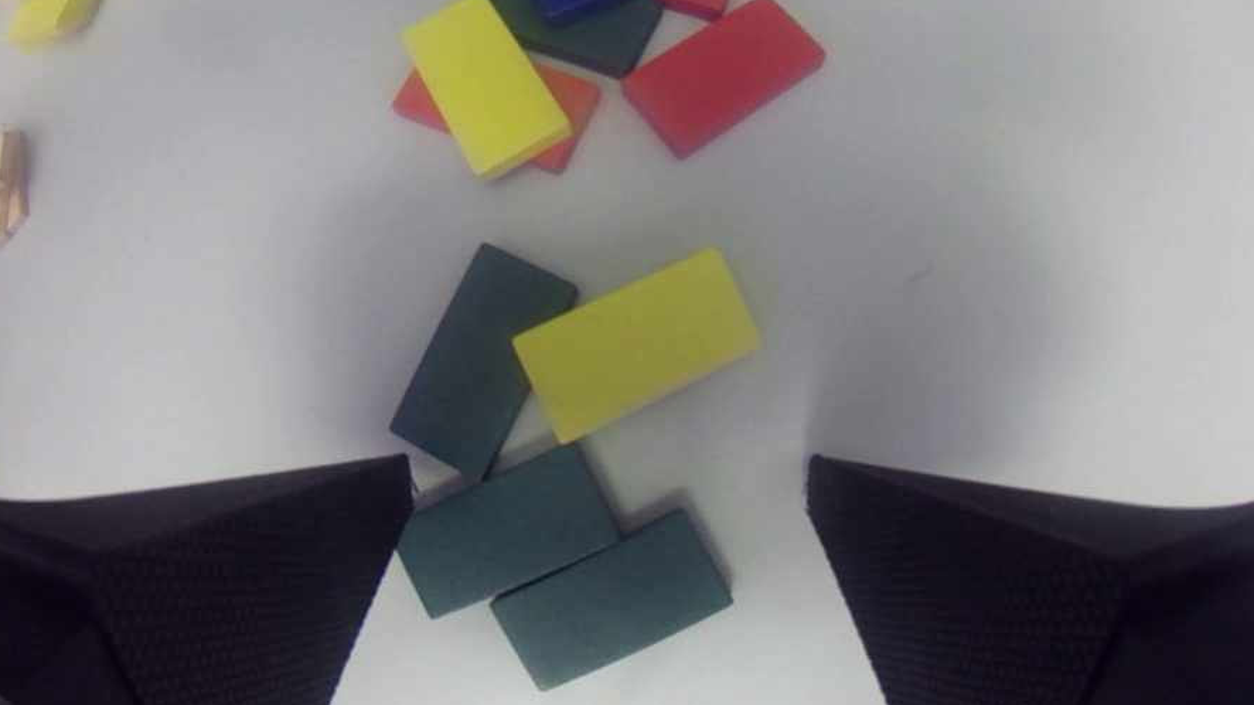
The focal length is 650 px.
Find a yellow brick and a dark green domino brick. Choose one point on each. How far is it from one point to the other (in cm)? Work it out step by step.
Yellow brick: pixel (658, 333), depth ~ 11.9 cm
Dark green domino brick: pixel (595, 612), depth ~ 11.2 cm
Difference across the image ~ 5.4 cm
Depth difference = 11.9 - 11.2 = 0.7 cm
Straight-line distance = sqrt(difference across the image**2 + depth difference**2) = sqrt(5.4**2 + 0.7**2) = 5.4 cm
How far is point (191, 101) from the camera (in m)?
0.14
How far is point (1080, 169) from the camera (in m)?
0.13
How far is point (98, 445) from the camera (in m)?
0.13
